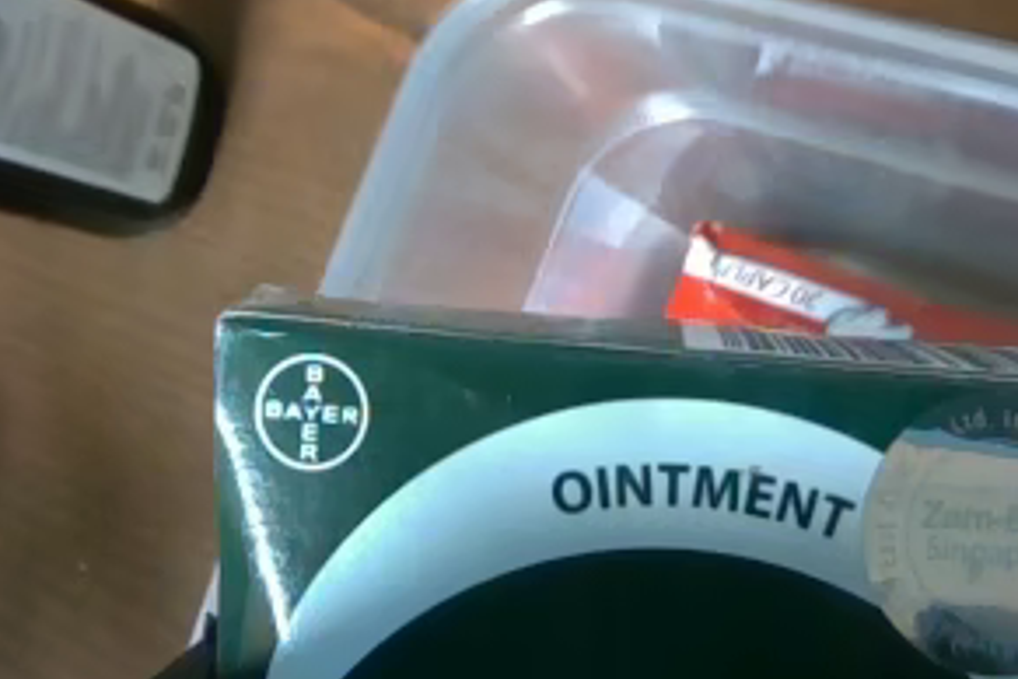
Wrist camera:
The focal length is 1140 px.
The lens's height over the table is 208 millimetres.
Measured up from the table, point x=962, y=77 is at 100 millimetres.
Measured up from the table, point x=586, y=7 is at 102 millimetres.
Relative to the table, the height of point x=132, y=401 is 0 millimetres.
